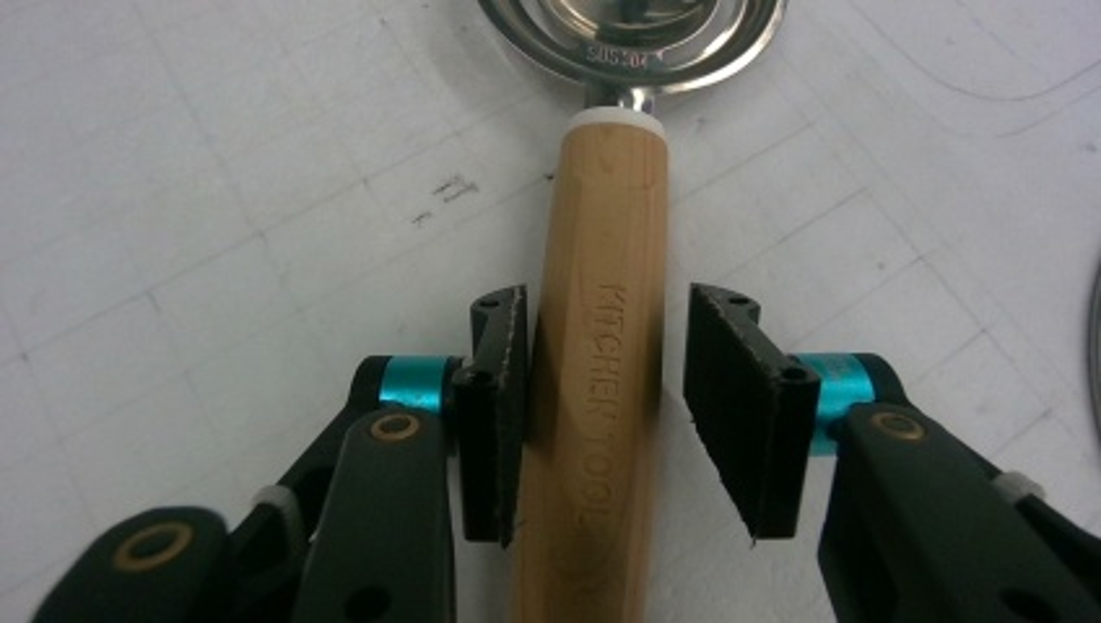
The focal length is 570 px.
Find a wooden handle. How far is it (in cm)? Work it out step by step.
Pixel: (585, 473)
Edge pixels: (534, 363), (659, 372)
Size in pixels = √((659 - 534)² + (372 - 363)²) = 125 px
Real size ≈ 1.9 cm
Depth = focal length × real size / size in pixels = 570 × 1.9 / 125 = 8.7 cm
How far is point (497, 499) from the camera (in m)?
0.068
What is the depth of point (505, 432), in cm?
6.9
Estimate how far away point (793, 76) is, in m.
0.134
